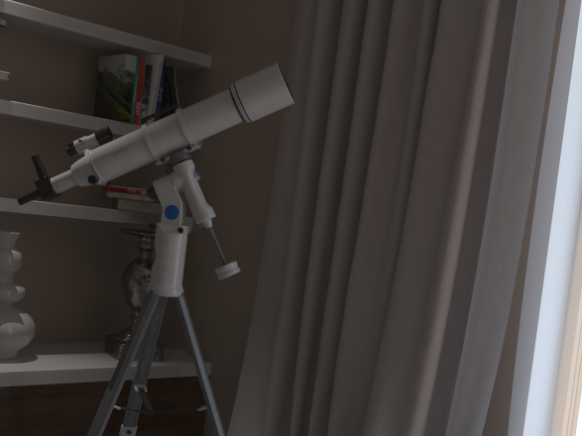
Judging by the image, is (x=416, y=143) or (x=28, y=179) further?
(x=28, y=179)

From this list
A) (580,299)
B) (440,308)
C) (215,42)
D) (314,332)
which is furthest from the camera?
(215,42)

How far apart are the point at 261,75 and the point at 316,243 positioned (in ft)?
2.08

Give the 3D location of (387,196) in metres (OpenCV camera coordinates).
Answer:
(0.29, -0.06, 2.61)

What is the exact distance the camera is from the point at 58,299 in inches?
134

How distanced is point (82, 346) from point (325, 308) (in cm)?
120

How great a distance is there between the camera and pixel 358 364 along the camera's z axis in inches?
101

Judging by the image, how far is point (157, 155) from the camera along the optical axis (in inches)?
95.0

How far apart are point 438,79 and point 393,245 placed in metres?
0.49

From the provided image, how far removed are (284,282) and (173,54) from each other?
1.09 metres

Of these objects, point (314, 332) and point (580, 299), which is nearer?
point (580, 299)

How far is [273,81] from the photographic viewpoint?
7.71ft

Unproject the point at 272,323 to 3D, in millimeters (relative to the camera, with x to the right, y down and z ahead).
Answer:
(-64, 360, 2959)

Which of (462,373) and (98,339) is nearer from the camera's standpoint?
(462,373)

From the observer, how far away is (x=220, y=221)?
3.42 meters

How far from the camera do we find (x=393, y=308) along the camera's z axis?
2450mm

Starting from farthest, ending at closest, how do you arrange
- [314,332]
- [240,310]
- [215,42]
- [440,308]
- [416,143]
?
1. [215,42]
2. [240,310]
3. [314,332]
4. [416,143]
5. [440,308]

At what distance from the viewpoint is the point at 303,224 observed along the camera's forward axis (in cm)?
287

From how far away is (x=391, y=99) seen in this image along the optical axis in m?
2.63

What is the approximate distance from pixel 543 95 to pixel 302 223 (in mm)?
910

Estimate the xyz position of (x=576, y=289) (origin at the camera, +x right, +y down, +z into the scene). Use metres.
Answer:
(0.74, 0.19, 2.22)

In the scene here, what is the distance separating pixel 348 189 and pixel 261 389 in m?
0.76

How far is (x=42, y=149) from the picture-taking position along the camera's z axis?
332 centimetres
